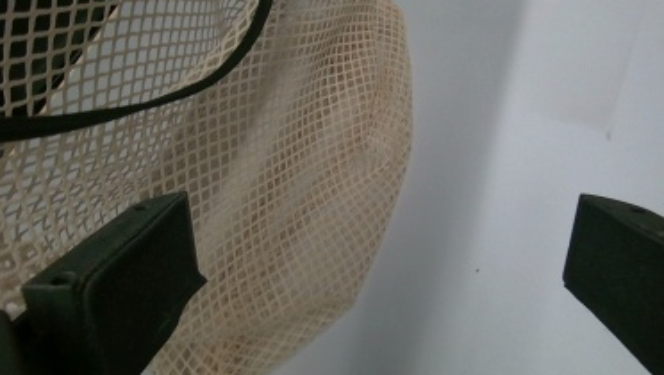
How far is the bag near (297, 168) beyond the spot at pixel (438, 352) as seen from the camera in centimeters?
Answer: approx. 5.8 cm
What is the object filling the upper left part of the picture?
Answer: It is a beige, open-weave mesh that looks like a net bag.
What is the depth value of the spot at pixel (395, 270) in centimeters?
Answer: approx. 21.2 cm
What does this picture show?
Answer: A beige mesh item with a dark cord or edge across it lies against a plain pale surface, with dark gripper fingers at the left and right.
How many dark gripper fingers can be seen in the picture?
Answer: Two
